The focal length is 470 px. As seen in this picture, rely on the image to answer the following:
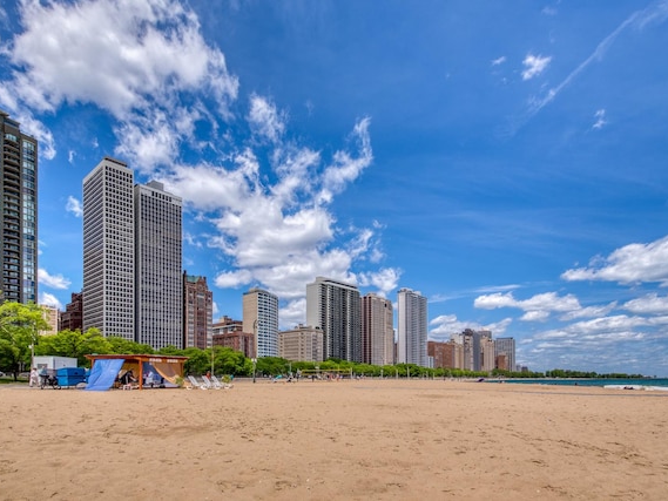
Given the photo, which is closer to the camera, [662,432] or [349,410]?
[662,432]

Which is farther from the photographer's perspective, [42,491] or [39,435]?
[39,435]

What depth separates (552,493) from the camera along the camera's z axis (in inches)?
334

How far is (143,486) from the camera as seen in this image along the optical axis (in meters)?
8.11

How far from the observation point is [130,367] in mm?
36350

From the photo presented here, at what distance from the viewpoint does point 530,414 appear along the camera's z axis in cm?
2034

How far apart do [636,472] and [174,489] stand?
31.3ft

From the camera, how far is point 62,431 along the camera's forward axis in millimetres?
13024

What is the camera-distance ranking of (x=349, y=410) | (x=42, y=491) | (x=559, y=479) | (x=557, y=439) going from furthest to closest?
1. (x=349, y=410)
2. (x=557, y=439)
3. (x=559, y=479)
4. (x=42, y=491)

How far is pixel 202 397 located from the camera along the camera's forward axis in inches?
1096

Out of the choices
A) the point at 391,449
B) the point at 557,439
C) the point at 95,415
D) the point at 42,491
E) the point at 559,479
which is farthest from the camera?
the point at 95,415

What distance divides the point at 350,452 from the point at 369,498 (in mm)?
3421

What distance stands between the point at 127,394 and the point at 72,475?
21209 millimetres

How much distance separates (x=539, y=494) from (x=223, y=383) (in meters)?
37.5

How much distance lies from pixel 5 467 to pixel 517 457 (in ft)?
36.1

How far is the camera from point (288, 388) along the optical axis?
1719 inches

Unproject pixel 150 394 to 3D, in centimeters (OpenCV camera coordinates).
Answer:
(-1126, 888, 2850)

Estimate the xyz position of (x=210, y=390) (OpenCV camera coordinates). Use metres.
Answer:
(-9.81, 11.10, 36.94)

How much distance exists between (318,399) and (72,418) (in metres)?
14.8

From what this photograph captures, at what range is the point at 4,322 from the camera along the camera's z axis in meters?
45.7

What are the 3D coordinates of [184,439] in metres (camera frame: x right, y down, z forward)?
(-3.99, 5.06, 12.43)

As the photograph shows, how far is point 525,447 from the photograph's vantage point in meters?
12.4

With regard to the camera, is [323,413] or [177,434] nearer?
[177,434]
